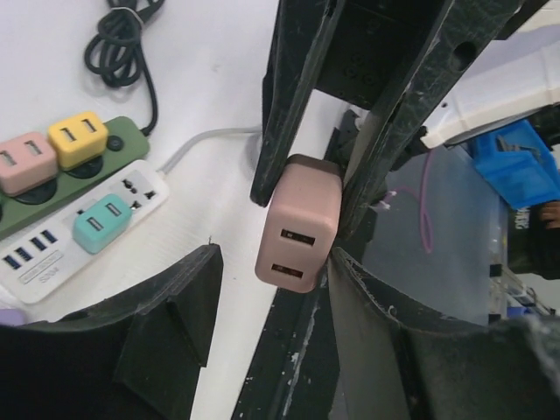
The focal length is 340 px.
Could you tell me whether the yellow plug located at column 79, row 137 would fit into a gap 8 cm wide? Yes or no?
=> Yes.
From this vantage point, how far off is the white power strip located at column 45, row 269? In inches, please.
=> I'd say 11.0 in.
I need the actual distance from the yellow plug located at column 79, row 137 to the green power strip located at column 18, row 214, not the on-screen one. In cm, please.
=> approx 8.2 cm
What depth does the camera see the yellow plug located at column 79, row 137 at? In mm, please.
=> 274 mm, roughly.
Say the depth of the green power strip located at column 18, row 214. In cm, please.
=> 27.8 cm from the camera.
